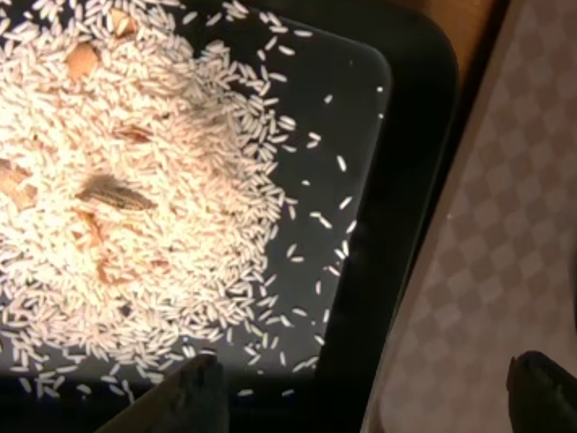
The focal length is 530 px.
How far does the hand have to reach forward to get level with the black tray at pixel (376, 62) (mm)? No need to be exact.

149

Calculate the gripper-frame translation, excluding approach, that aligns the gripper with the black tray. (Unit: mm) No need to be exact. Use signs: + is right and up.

[6, 25]

